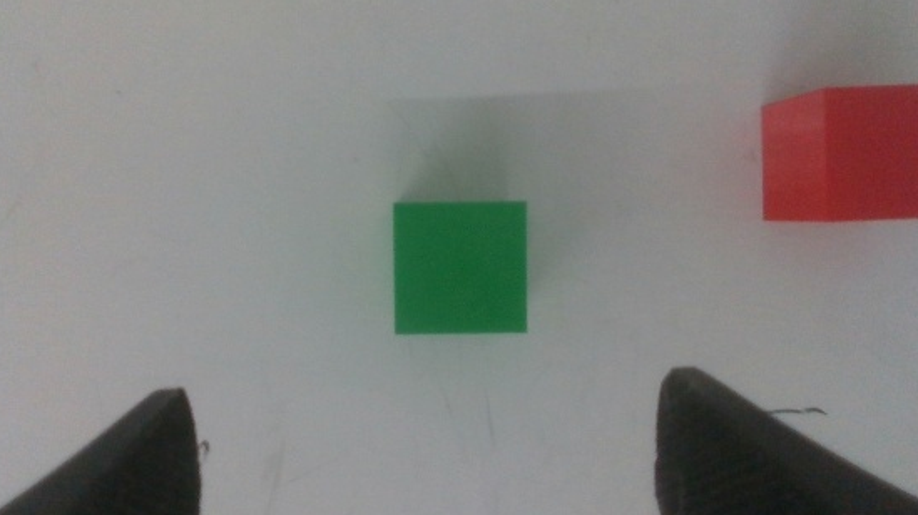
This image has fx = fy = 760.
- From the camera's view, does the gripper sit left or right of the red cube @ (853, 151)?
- left
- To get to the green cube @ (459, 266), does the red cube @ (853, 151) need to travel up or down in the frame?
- down
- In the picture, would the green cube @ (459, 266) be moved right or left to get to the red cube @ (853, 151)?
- right
